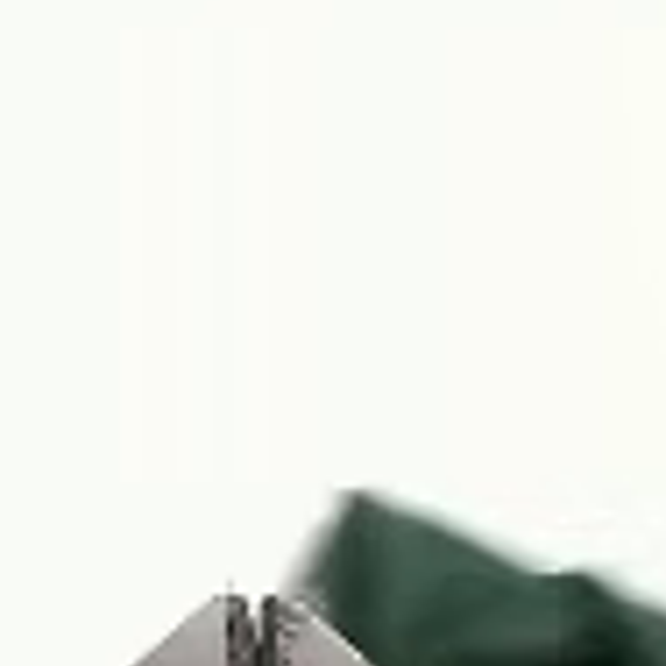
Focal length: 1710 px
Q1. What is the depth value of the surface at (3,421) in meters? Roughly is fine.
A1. 0.45 m.

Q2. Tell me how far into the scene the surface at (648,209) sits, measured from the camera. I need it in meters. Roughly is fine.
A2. 0.58 m.

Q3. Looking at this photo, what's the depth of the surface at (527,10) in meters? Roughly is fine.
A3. 0.57 m.

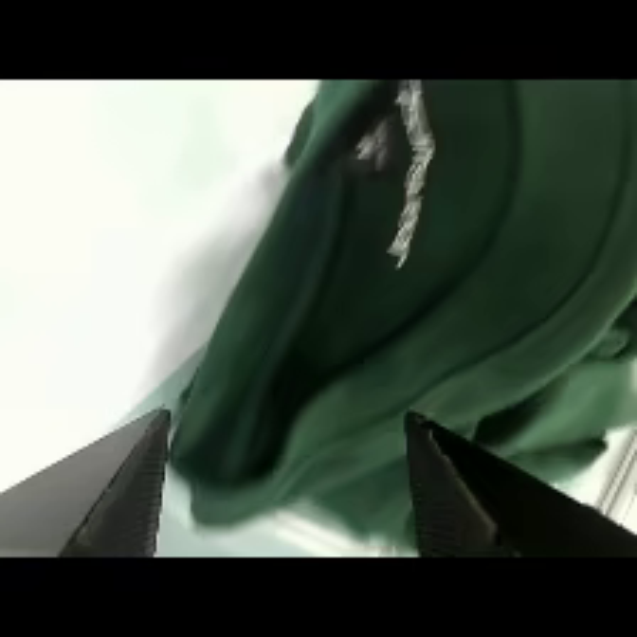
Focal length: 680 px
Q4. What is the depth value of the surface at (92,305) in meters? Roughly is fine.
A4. 0.18 m.

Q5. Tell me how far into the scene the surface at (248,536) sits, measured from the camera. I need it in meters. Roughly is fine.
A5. 0.23 m.

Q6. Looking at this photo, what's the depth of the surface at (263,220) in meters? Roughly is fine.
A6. 0.22 m.

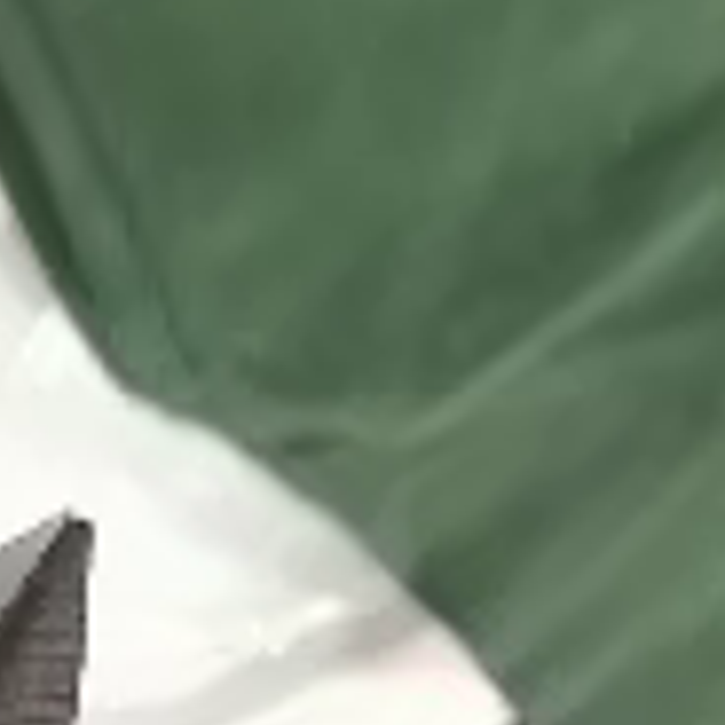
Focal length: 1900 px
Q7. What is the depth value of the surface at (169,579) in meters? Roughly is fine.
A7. 0.25 m.

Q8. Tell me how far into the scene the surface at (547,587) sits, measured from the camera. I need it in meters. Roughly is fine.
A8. 0.32 m.

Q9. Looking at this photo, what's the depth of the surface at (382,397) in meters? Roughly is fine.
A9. 0.24 m.

